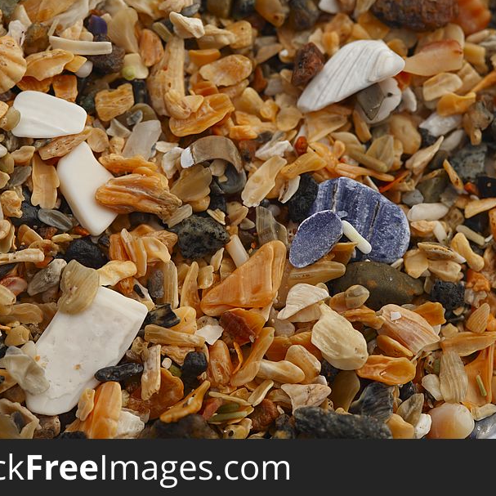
Distance from the black pebble located at (338, 425) to the blue shell fragment located at (367, 216) in inches?
0.9 inches.
How much length does the curved shell piece located at (350, 73) have in inches?
0.5 inches.
Can you estimate how far the curved shell piece located at (350, 73) is from the white pebble located at (85, 188) in inches?
1.2 inches.
longest dimension the white shell fragment located at (83, 349)
Give it in inches.
0.6 inches.
Estimate the curved shell piece located at (350, 73)'s real width, not how big it looks in the image. Give it in inches.
0.2 inches.
What is the length of the blue shell fragment located at (367, 216) at its widest or tallest, whichever is longer in inches?
0.4 inches.
will need to grip the white shell fragment located at (83, 349), how wide is it
Give it in inches.
0.3 inches.
